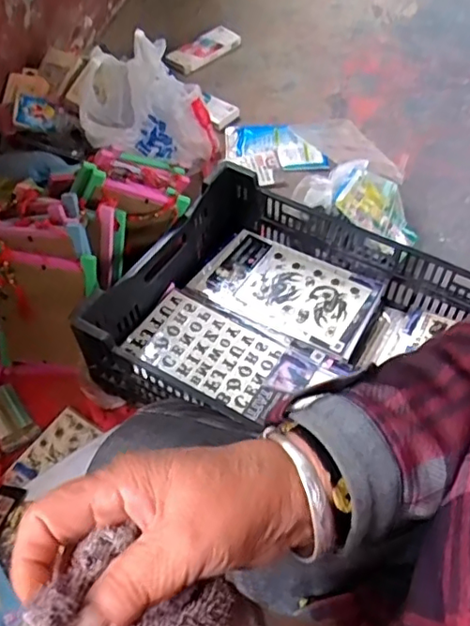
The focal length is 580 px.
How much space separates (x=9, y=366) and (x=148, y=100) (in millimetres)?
580

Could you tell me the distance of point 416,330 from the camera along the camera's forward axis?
0.92 metres

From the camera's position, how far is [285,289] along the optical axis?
0.98 metres

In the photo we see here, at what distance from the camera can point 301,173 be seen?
4.069 feet

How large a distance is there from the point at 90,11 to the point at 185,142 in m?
0.69

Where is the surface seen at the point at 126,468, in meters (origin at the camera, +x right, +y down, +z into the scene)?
(-0.046, 0.066, 0.248)

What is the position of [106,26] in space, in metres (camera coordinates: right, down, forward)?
(-0.393, -0.878, 1.761)

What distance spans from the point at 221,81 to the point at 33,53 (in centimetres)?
47.9

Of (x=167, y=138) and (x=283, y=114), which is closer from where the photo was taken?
(x=167, y=138)

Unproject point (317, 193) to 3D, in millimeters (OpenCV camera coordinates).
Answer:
(148, -214, 1022)

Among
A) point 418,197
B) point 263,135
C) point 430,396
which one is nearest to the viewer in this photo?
point 430,396

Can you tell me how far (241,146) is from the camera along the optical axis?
1.33 m

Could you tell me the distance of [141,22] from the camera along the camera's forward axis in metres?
1.90

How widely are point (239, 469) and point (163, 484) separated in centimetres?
3.2

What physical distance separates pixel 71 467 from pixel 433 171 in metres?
1.00

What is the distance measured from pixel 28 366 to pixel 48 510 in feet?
2.47

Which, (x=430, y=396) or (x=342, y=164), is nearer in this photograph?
(x=430, y=396)

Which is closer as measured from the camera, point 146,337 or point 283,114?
point 146,337

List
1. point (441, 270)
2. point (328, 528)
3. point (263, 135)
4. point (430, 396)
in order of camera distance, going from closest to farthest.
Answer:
point (328, 528) → point (430, 396) → point (441, 270) → point (263, 135)

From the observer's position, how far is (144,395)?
861mm

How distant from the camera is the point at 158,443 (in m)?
0.42

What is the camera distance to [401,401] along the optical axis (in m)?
0.29

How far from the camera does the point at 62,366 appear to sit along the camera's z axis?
943 mm
